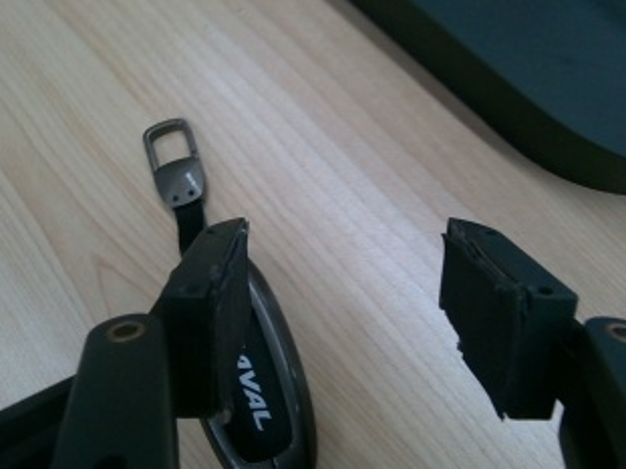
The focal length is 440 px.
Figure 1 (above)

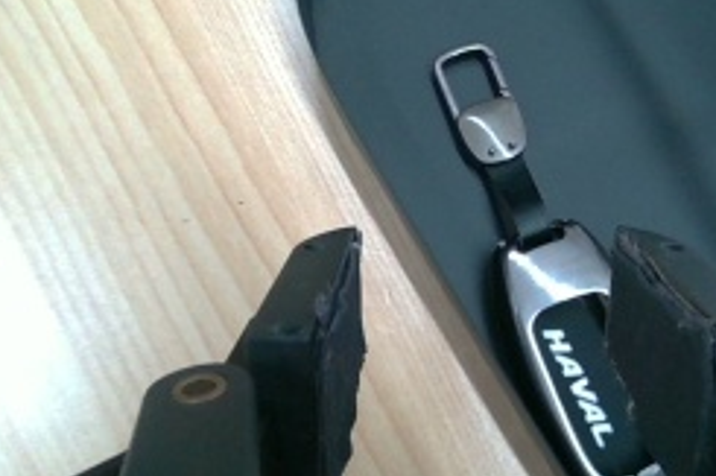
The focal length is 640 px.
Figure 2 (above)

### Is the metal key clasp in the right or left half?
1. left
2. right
2.

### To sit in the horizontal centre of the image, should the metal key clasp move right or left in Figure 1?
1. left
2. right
2.

